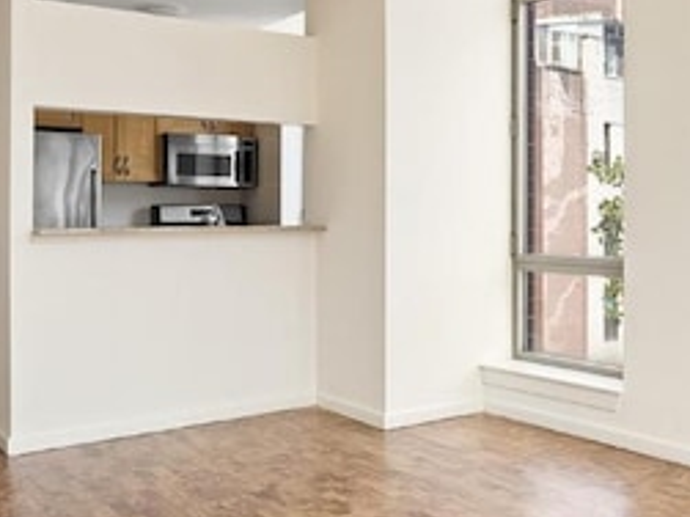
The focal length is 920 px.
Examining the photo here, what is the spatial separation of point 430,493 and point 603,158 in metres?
2.05

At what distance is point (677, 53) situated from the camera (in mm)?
3832

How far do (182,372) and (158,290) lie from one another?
0.45 m

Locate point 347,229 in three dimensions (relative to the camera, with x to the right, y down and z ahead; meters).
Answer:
(0.03, -0.16, 5.07)

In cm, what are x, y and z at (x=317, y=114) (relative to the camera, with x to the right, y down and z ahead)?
(-14, -83, 527)

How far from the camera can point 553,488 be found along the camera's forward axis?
3638mm

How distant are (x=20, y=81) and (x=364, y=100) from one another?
165 cm

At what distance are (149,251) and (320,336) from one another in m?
1.09

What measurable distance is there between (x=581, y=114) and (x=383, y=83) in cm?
108

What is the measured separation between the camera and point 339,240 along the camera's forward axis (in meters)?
5.14

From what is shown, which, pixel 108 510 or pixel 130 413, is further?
pixel 130 413

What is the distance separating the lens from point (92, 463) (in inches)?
168

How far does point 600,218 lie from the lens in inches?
184

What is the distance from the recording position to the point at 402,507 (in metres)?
3.49

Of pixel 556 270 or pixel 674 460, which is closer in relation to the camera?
pixel 674 460

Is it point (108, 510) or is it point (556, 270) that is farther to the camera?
point (556, 270)

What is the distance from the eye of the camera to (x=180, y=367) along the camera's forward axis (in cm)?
492

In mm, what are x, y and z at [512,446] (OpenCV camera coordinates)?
(806, 890, 4320)

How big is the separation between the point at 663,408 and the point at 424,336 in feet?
4.54

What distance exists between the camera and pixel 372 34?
15.8 ft

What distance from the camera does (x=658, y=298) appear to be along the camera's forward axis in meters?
3.98
